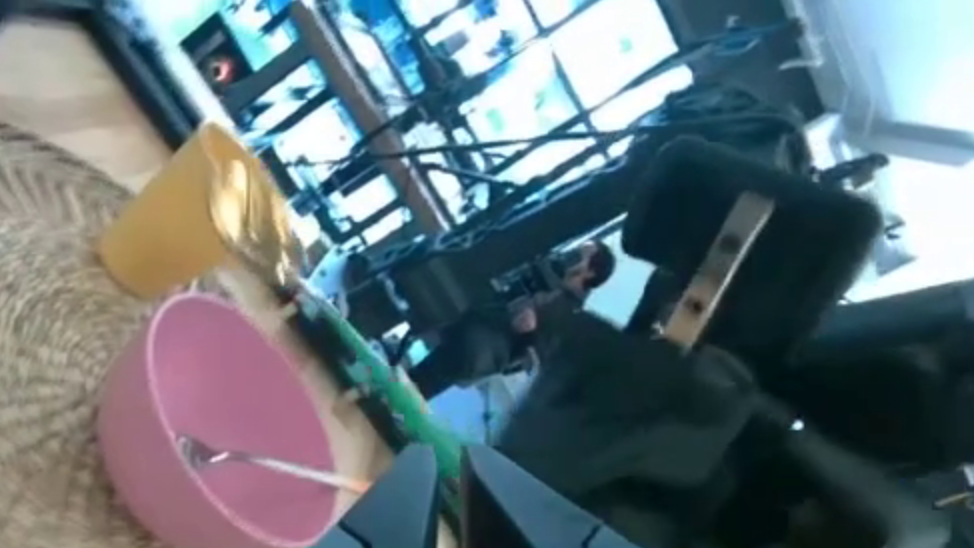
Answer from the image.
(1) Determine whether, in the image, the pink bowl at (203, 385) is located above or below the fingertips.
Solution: Above
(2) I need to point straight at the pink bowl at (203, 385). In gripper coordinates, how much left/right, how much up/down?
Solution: Left 12.8 centimeters, then down 9.3 centimeters
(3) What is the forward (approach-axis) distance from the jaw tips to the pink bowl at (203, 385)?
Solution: About 27.5 centimeters
